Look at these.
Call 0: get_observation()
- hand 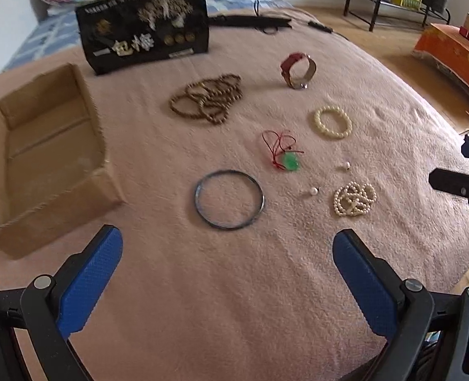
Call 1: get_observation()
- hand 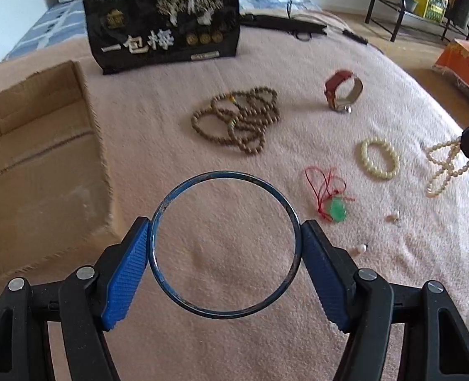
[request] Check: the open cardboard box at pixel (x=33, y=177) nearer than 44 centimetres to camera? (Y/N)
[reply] Y.
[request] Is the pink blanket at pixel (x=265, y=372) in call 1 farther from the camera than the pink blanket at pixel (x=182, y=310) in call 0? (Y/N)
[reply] N.
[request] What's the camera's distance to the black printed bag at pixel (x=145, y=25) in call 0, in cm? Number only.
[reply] 36.1
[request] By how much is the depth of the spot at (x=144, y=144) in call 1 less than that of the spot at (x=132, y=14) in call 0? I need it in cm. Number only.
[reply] 7.1
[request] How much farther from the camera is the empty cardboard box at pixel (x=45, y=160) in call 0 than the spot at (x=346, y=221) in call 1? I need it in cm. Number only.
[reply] 4.0
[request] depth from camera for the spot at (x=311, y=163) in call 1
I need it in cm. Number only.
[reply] 26.8
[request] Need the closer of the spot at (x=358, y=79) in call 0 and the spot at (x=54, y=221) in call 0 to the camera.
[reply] spot at (x=54, y=221) in call 0
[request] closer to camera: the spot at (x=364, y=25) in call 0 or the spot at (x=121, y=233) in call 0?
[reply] spot at (x=121, y=233) in call 0
